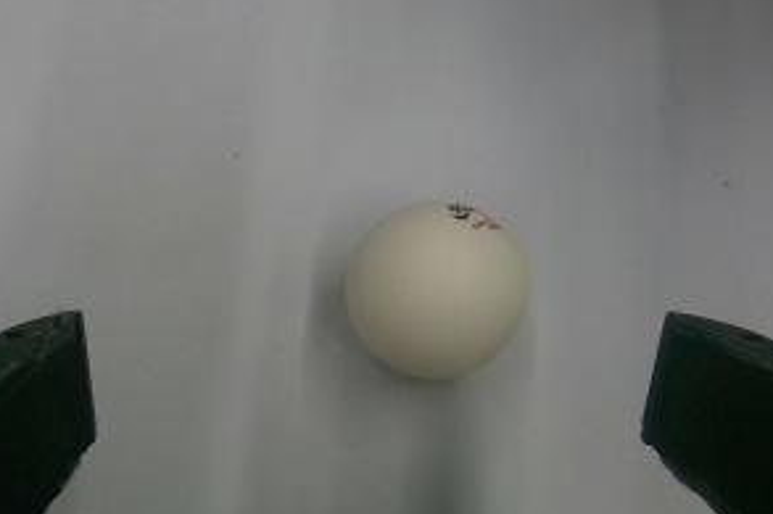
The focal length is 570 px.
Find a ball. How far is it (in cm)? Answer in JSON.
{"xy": [436, 288], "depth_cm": 11.3}
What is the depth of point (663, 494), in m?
0.136
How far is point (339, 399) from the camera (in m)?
0.148
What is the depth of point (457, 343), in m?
0.117
